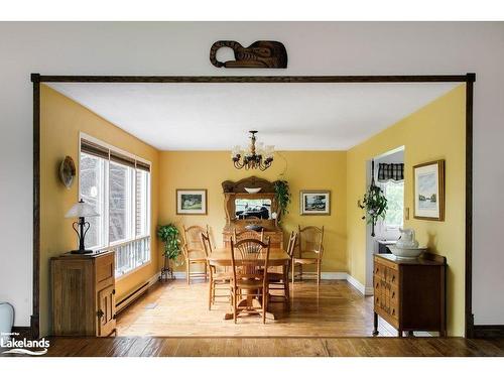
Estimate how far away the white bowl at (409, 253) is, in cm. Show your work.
Edges: (388, 247), (425, 250)
Real span ≈ 34.2 cm
Span in pixels = √((425 - 388)² + (250 - 247)²) = 37 px
Focal length ≈ 410 px
Depth = focal length × real span / span in pixels = 410 × 34.2 / 37 = 379.0 cm
